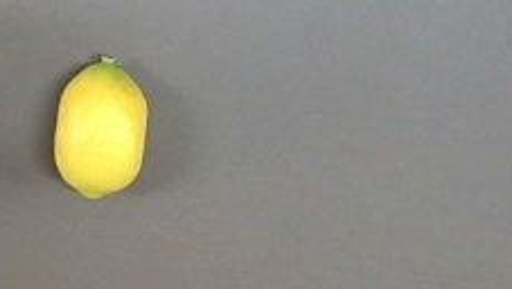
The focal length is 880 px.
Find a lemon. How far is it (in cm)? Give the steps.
Pixel: (102, 107)
Edge pixels: (100, 59), (100, 197)
Size in the image = 197 - 59 = 138 px
True size ~ 8.9 cm
Distance = focal length * true size / size in the image = 880 * 8.9 / 138 = 56.8 cm
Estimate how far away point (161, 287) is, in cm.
63.2
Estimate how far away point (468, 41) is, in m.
0.591
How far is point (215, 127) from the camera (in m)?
0.606
